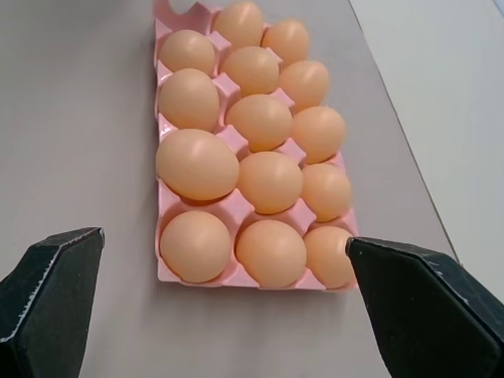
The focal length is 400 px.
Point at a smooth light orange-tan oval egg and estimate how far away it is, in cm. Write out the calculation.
Position in the image: (187, 99)
Edges: (158, 95), (218, 101)
Span in pixels = √((218 - 158)² + (101 - 95)²) = 60 px
Physical span ≈ 3.7 cm
Distance = focal length · physical span / span in pixels = 400 · 3.7 / 60 = 24.7 cm
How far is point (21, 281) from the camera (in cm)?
6.6
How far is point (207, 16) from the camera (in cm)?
31.4
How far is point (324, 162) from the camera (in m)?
0.28
